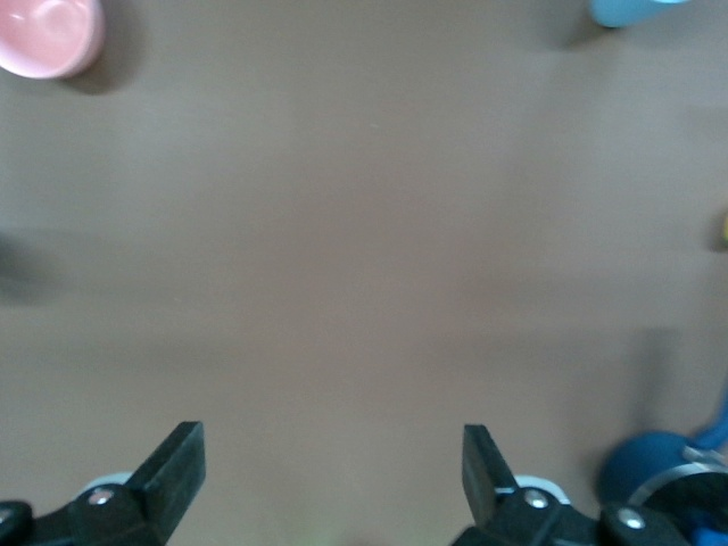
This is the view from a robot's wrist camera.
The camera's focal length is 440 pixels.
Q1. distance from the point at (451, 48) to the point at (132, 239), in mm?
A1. 453 millimetres

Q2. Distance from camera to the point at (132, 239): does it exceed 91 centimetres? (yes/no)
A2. No

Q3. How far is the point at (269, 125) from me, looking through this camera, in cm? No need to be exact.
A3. 52 centimetres

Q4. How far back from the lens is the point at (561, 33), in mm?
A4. 491 millimetres

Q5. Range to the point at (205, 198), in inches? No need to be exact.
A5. 21 inches

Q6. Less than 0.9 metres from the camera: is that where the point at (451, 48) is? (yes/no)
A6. Yes

